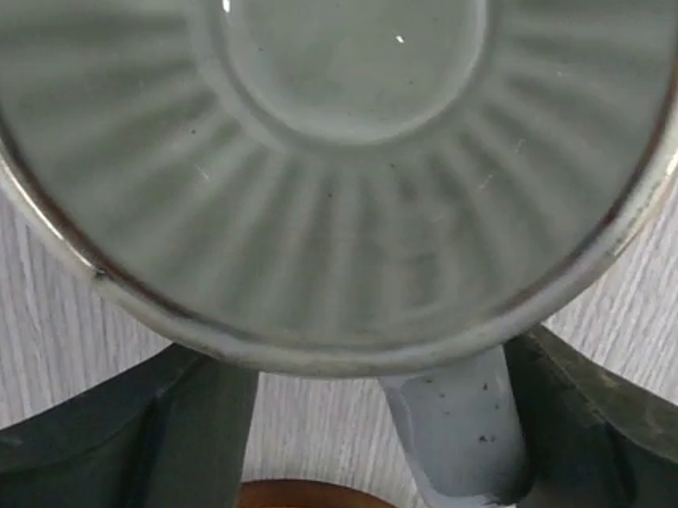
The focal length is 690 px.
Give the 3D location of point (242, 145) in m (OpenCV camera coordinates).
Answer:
(-0.015, -0.017, 0.107)

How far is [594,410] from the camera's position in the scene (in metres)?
0.084

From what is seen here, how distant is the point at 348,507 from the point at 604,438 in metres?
0.164

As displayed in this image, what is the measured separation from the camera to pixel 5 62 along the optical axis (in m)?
0.079

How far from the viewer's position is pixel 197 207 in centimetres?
9.7

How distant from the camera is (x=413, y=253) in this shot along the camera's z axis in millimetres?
95

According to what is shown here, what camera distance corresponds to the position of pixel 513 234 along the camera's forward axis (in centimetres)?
8.7

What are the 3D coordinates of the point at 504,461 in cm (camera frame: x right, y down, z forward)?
(2.5, 3.1, 10.3)

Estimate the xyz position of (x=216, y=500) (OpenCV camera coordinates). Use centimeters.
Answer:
(-1.9, 3.8, 10.9)

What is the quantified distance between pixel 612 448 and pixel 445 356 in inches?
0.85

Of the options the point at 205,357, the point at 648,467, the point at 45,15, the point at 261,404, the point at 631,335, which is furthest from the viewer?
the point at 261,404

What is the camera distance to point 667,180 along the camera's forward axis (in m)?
0.073

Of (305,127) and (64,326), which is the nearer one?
(305,127)

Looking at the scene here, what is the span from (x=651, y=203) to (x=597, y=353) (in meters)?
0.133

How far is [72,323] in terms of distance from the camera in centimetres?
20.2

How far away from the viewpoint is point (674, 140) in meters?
0.072

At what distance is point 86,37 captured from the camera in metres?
0.090

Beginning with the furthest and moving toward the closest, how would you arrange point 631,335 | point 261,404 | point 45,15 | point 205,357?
point 261,404 > point 631,335 > point 205,357 > point 45,15

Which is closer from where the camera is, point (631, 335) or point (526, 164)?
point (526, 164)

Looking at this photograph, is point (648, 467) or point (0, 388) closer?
point (648, 467)

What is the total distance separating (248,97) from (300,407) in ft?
0.411

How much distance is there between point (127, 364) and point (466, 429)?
0.134 m

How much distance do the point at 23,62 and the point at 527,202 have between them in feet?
0.209
